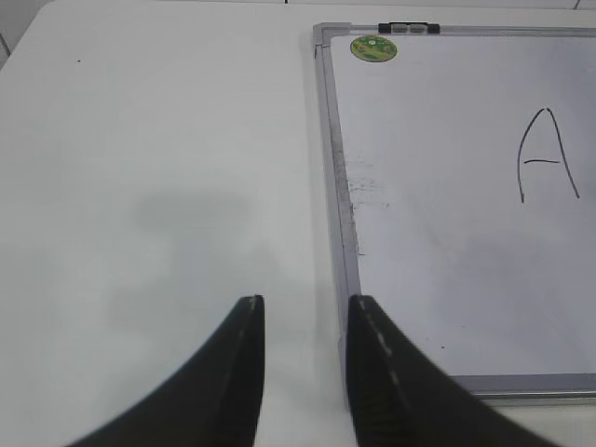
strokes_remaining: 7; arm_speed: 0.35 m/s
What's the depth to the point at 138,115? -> 18.3 inches
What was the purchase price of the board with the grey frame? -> The price of the board cannot be determined from the photo.
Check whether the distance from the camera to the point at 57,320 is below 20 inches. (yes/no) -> yes
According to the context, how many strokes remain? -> 7 strokes
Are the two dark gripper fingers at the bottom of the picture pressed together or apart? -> The two gripper fingers are apart, with a gap between them.
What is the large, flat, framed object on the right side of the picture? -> It appears to be a whiteboard with a grey frame.
